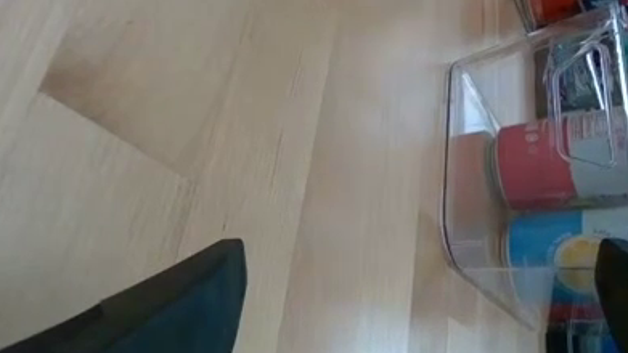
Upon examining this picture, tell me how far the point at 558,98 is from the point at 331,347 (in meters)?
0.256

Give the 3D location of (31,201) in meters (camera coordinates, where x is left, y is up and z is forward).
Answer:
(0.058, -0.005, 0.115)

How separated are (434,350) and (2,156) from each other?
0.703ft

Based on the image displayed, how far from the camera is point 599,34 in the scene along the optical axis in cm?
32.2

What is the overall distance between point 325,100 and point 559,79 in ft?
0.696

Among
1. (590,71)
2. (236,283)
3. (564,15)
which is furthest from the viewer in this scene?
(564,15)

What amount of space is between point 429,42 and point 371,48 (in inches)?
3.32

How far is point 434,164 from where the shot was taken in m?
0.299

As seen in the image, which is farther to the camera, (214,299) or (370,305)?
(370,305)

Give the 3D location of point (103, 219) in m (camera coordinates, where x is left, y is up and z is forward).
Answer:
(0.048, -0.010, 0.127)

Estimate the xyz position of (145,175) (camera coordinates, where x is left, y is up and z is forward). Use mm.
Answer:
(42, 0, 139)

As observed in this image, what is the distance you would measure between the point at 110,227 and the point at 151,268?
0.050 feet

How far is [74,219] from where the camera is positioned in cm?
12.2

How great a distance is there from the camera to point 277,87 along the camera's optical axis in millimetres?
190

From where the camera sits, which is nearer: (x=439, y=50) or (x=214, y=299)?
(x=214, y=299)

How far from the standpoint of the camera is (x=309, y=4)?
0.216m

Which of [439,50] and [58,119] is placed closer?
[58,119]

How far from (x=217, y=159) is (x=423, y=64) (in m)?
0.186

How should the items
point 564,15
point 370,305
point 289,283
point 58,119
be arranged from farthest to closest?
1. point 564,15
2. point 370,305
3. point 289,283
4. point 58,119

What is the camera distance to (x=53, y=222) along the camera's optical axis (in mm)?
118

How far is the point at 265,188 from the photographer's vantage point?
0.176 metres

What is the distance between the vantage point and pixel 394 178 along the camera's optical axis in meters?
0.254

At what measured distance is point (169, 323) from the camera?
75mm
